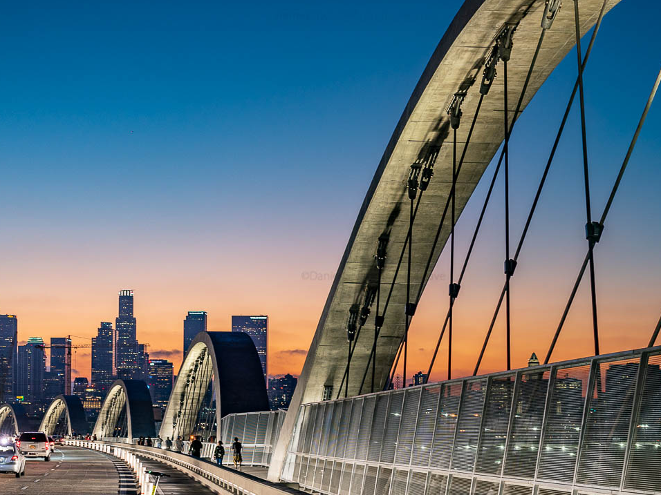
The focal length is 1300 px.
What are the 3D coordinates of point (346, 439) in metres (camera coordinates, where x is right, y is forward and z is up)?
(0.30, 25.16, -3.71)

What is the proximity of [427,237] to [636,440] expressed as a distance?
81.0 feet

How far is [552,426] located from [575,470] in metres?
0.92

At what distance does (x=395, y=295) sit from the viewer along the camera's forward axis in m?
37.7

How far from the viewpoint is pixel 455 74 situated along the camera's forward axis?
2835cm

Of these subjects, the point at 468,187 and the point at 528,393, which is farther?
the point at 468,187

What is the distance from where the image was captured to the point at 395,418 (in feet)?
65.1

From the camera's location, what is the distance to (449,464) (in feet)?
52.0

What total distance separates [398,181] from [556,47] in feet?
25.0

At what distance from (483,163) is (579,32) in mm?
9927

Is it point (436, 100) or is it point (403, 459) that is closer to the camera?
point (403, 459)

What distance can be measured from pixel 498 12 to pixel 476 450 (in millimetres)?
12840

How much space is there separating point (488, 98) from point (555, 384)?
17.3 m

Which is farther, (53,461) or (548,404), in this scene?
(53,461)

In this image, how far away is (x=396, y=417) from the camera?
19785mm

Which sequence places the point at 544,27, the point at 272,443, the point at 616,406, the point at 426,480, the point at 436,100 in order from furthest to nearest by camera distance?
the point at 272,443 > the point at 436,100 > the point at 544,27 > the point at 426,480 > the point at 616,406

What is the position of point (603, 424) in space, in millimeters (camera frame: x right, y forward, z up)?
(2237, 10644, -1457)

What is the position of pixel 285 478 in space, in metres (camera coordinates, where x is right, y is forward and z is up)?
(-1.29, 37.32, -6.62)

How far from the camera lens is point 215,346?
75.0 m

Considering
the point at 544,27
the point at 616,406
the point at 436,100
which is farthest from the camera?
the point at 436,100

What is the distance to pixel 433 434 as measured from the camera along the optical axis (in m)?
17.0

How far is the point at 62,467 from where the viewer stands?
63.7 metres

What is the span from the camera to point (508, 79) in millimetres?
28495
